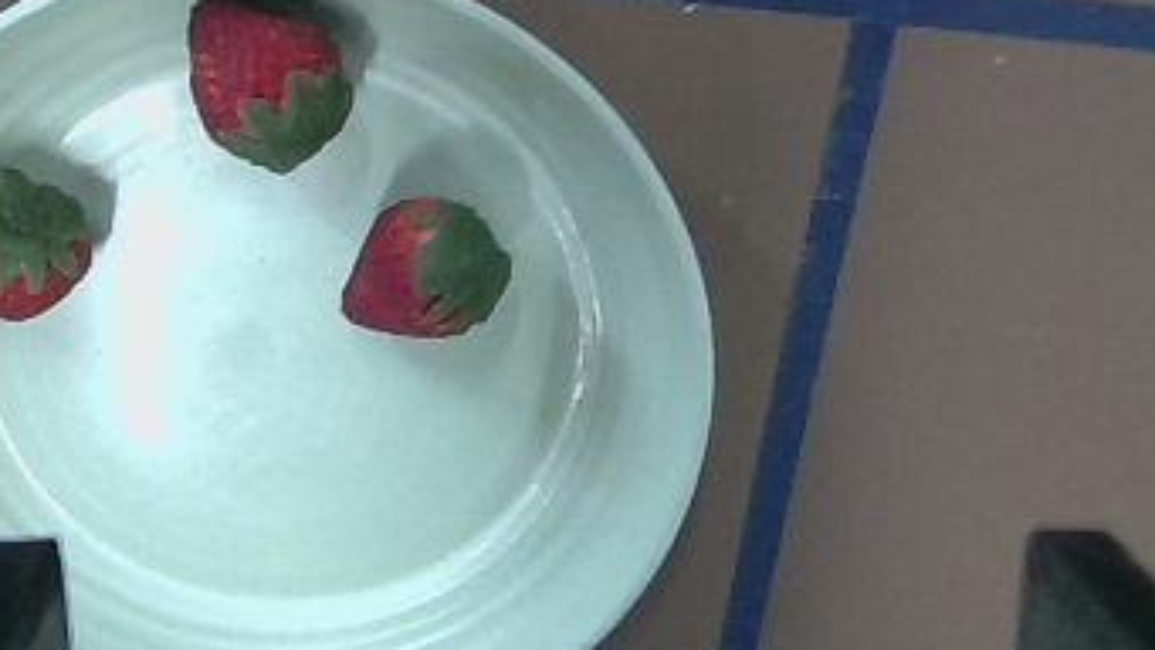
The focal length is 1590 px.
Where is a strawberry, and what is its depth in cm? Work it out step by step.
Pixel: (425, 279)
Edge pixels: (362, 244), (496, 300)
Apparent span = √((496 - 362)² + (300 - 244)²) = 145 px
Real span ≈ 3.1 cm
Distance = focal length · real span / apparent span = 1590 · 3.1 / 145 = 34.0 cm
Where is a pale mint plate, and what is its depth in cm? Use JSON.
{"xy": [343, 539], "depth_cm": 37.9}
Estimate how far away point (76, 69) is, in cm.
33.1
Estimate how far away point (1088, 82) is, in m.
0.343
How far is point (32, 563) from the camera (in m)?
0.135
